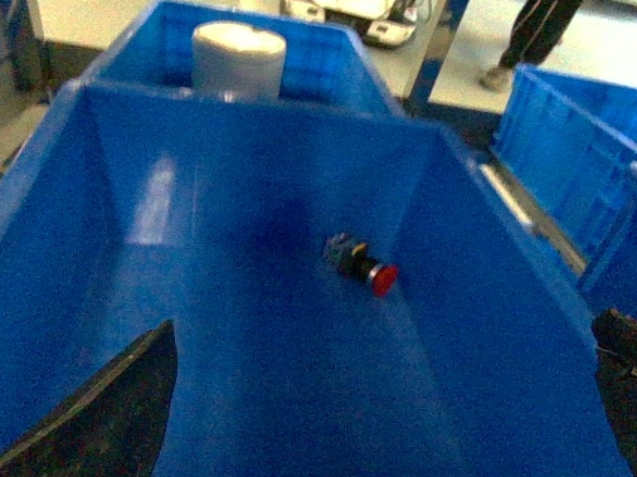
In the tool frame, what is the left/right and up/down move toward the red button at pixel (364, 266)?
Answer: right 2.3 cm / down 23.5 cm
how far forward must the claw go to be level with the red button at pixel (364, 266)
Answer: ~37.4 cm
